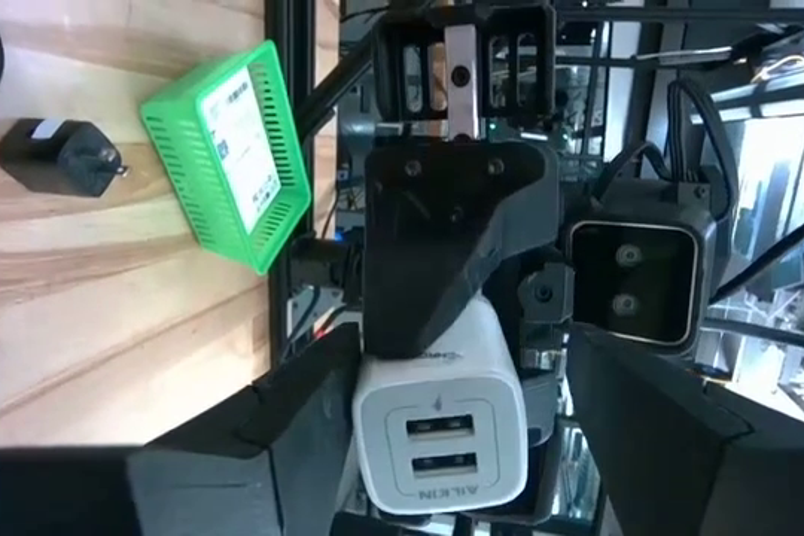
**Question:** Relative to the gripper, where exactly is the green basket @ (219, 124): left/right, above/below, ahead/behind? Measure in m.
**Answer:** Left by 0.162 m, up by 0.027 m, forward by 0.267 m

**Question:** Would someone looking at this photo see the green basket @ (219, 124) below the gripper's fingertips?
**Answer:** No

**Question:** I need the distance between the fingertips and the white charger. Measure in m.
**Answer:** 0.024 m

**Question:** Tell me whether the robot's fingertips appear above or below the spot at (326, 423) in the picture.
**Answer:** Above

